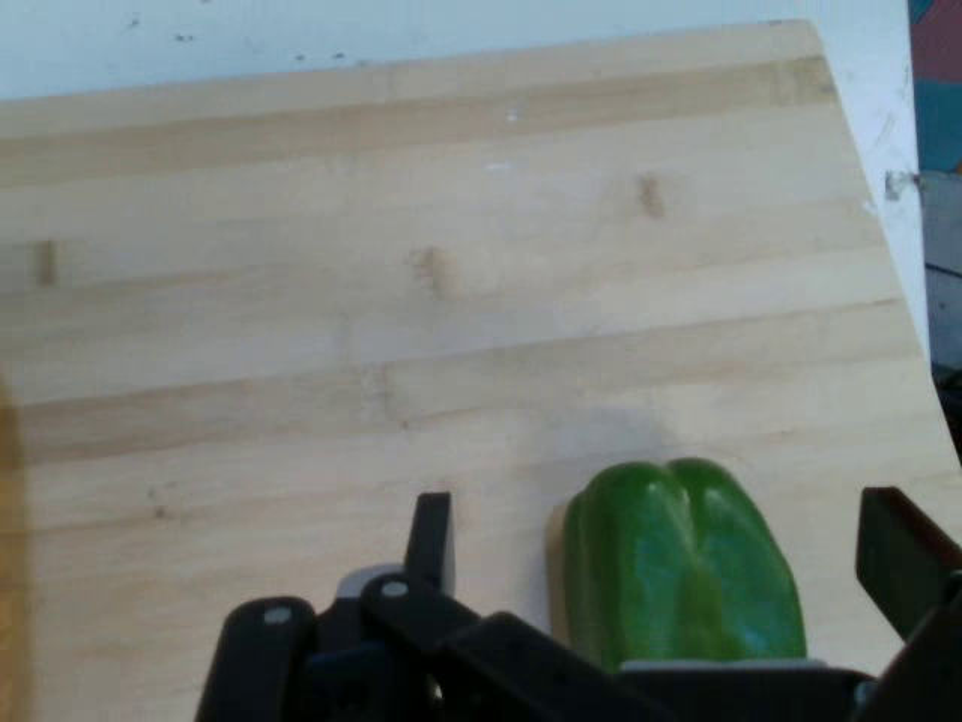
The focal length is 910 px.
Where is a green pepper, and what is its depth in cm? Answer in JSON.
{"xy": [684, 566], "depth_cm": 27.6}
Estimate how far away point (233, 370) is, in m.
0.353
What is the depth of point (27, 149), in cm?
38.3
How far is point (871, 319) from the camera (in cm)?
36.9
